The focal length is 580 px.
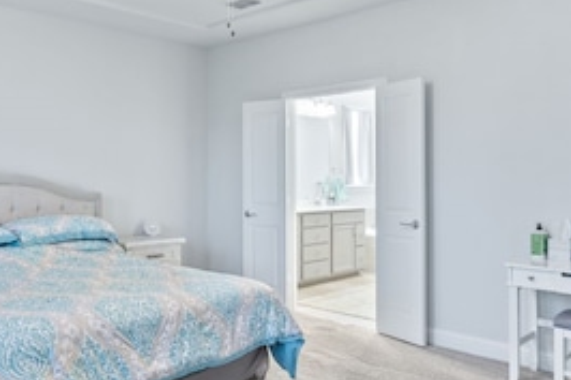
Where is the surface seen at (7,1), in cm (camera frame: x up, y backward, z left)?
(151, -424, 222)

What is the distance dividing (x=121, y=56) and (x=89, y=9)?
2.50ft

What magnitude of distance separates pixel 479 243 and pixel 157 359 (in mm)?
2712

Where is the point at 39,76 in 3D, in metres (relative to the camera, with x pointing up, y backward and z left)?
(0.98, -4.63, 2.11)

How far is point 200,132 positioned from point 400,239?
2407mm

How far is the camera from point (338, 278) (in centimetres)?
762

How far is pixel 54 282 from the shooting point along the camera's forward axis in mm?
3115

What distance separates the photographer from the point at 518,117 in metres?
4.42

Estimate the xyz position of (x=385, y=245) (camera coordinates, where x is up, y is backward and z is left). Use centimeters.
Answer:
(-44, -496, -73)

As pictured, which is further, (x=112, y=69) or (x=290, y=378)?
(x=112, y=69)

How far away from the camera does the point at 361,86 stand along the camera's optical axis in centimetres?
506

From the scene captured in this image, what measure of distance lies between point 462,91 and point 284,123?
158 centimetres

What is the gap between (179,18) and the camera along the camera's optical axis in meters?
5.00

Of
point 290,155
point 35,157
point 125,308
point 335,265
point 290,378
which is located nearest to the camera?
point 125,308

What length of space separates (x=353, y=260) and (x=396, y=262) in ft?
9.62

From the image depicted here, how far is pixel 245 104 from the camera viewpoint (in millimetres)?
5736

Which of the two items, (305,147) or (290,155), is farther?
(305,147)

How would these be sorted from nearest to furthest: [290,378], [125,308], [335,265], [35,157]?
[125,308] → [290,378] → [35,157] → [335,265]

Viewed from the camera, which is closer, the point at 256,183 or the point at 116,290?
the point at 116,290

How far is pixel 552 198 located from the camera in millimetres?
4304

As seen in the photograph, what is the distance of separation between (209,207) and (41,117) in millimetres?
2134

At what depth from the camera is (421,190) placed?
4.72 metres

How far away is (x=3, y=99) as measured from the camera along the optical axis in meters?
4.38
